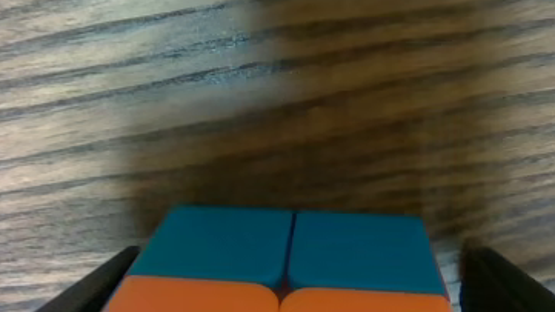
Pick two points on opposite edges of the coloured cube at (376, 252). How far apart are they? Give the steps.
Actual span ≈ 2.4 cm
Opposite edges: (290, 249), (432, 255)
Apparent span = √((432 - 290)² + (255 - 249)²) = 142 px
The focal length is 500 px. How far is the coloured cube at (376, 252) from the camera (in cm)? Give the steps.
Depth = focal length × actual span / apparent span = 500 × 2.4 / 142 = 8.5 cm
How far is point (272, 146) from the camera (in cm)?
9.7
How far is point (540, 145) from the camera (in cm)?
9.3
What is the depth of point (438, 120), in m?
0.094
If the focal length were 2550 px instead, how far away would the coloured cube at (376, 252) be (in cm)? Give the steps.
Depth = focal length × actual span / apparent span = 2550 × 2.4 / 142 = 43.1 cm
